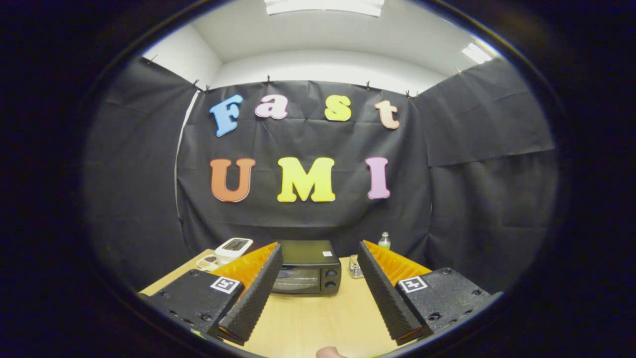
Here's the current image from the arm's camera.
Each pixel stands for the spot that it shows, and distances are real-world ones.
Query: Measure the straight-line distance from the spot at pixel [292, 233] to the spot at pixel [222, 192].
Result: Looks like 19.7 inches.
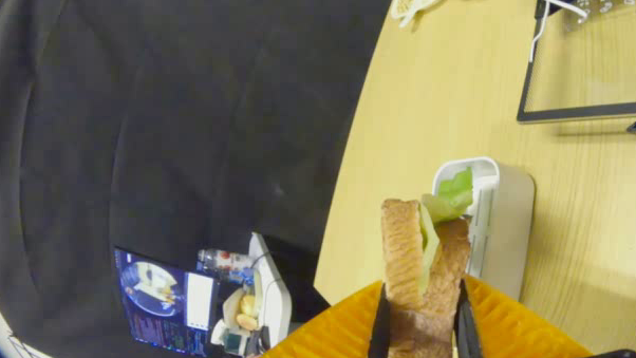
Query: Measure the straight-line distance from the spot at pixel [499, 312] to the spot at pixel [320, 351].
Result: Looks like 2.5 inches.
